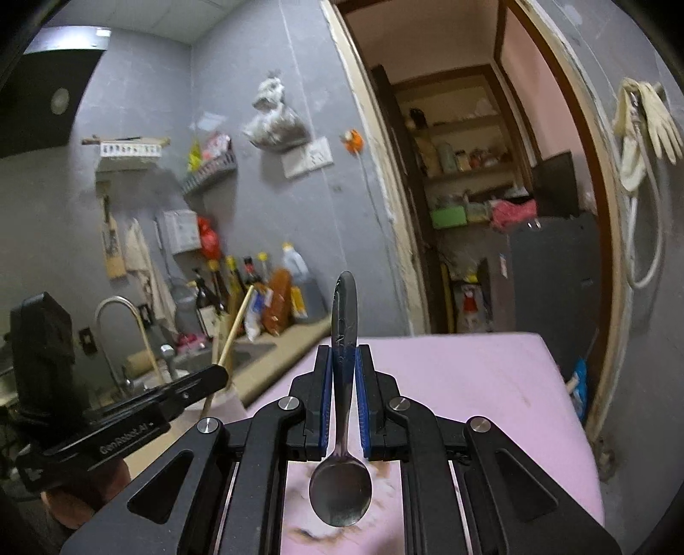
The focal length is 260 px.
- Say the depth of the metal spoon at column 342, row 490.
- Seen from the camera, the metal spoon at column 342, row 490 lies at a depth of 88 millimeters.
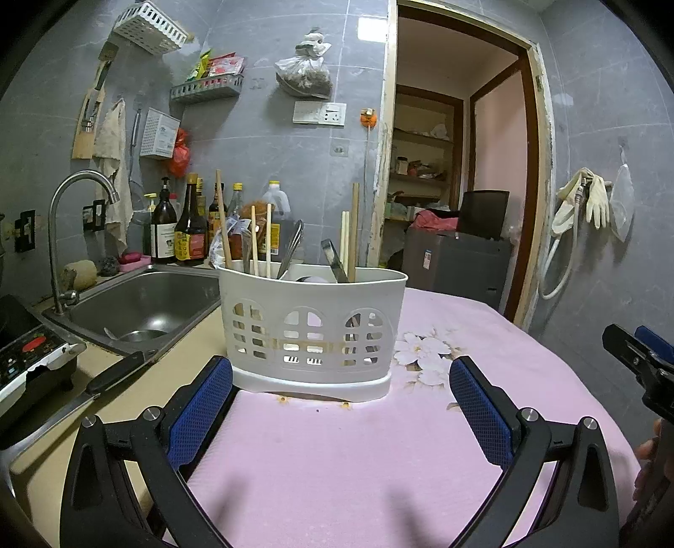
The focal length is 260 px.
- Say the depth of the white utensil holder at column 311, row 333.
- Seen from the camera, the white utensil holder at column 311, row 333 lies at a depth of 228 millimeters.
